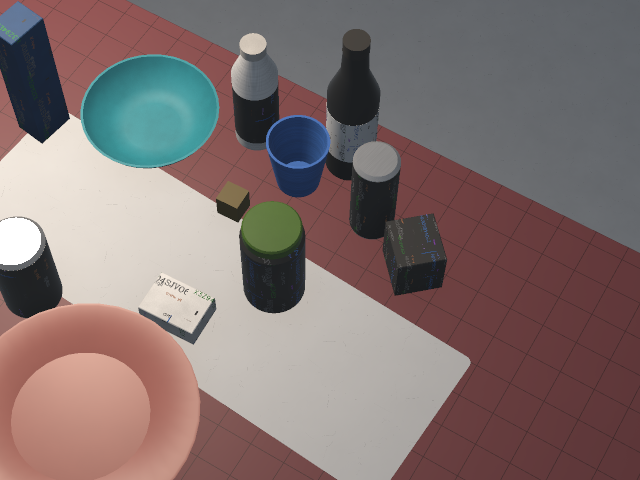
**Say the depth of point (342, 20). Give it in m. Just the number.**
2.49

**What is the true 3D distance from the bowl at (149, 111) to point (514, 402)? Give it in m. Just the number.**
0.57

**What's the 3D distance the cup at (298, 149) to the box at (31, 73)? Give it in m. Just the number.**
0.32

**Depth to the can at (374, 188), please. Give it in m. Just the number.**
1.43

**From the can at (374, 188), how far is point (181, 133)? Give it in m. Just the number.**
0.29

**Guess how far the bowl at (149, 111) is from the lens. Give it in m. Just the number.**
1.61

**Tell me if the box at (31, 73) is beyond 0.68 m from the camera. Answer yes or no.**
Yes.

